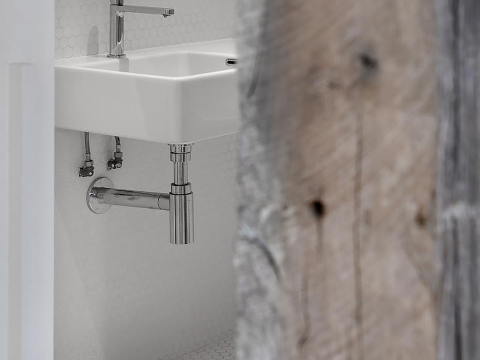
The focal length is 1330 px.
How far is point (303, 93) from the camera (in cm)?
139.8
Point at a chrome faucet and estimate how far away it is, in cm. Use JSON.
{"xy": [120, 19], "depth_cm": 286.1}
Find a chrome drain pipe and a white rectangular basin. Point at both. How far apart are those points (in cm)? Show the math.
Chrome drain pipe: pixel (154, 199), depth ≈ 276.5 cm
White rectangular basin: pixel (151, 94), depth ≈ 264.3 cm
Offset across the image ≈ 22.8 cm
Depth offset = 276.5 - 264.3 = 12.2 cm
Straight-line distance = sqrt(offset across the image^2 + depth offset^2) = sqrt(22.8^2 + 12.2^2) = 25.9 cm
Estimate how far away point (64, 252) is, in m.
2.800
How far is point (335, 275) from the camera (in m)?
1.394
